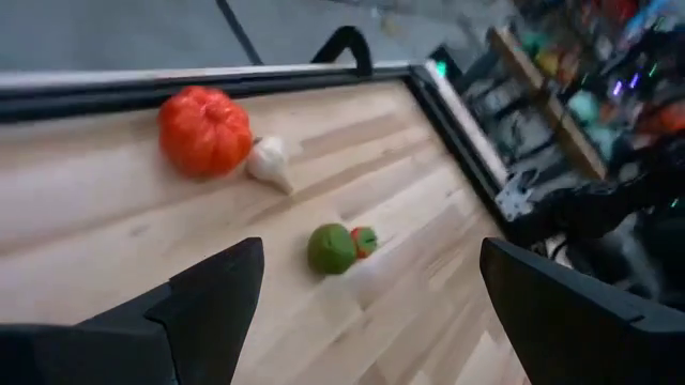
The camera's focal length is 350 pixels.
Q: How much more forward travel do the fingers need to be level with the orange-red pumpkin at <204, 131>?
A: Roughly 189 mm.
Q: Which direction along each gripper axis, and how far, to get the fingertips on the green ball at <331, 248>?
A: Left: 24 mm, down: 104 mm and forward: 196 mm.
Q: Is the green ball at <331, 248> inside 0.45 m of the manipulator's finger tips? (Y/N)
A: Y.
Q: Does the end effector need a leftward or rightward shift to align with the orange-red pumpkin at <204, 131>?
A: Left.
